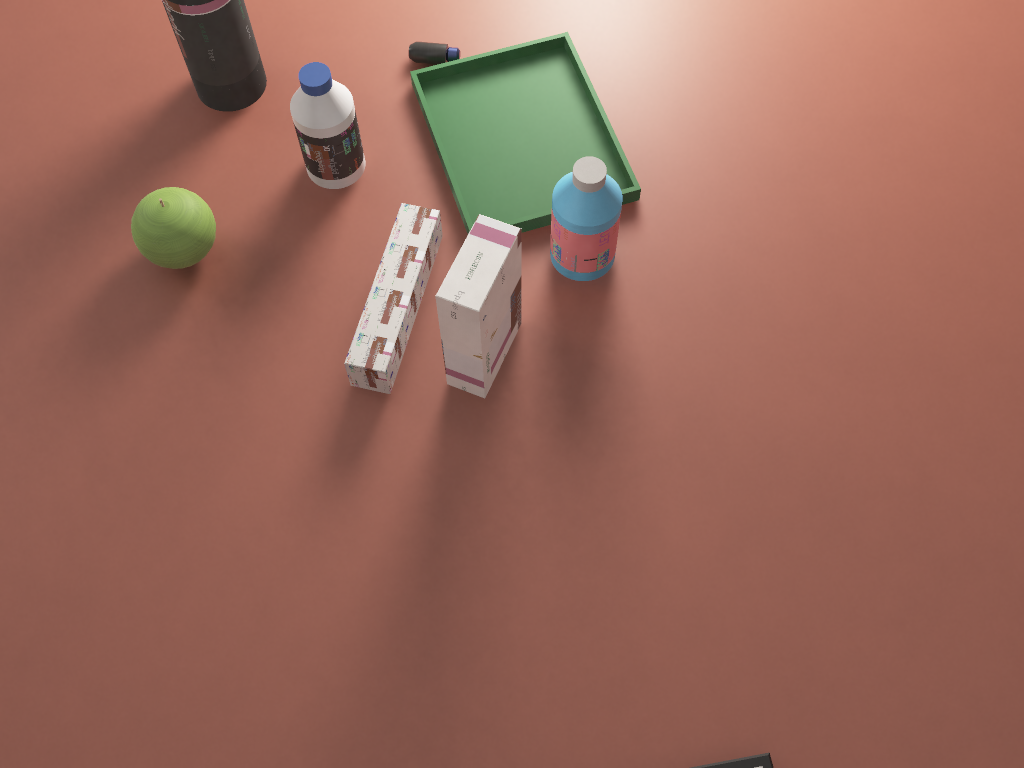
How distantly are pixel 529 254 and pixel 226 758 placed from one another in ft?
1.76

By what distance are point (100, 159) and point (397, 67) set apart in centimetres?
32.8

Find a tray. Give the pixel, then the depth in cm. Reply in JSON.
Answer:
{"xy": [517, 129], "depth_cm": 117.8}

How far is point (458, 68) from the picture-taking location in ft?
3.96

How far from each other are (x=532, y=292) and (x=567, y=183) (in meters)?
0.12

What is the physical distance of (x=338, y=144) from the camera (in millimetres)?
1091

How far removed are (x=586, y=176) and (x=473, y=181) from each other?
19.2 centimetres

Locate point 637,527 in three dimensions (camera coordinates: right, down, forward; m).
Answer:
(0.110, 0.126, 0.982)

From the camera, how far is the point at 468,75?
1212 millimetres

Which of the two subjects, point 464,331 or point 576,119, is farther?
point 576,119

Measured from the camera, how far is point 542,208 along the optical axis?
1132 mm

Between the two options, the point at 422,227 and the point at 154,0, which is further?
the point at 154,0

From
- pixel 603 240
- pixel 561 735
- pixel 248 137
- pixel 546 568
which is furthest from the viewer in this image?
pixel 248 137

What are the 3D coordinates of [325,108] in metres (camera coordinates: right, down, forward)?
(-0.176, -0.260, 1.056)

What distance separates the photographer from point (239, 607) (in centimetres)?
95.3

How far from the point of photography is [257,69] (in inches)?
46.37

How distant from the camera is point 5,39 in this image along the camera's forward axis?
1.25 m

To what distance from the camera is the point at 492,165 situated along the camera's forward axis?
1.16 metres
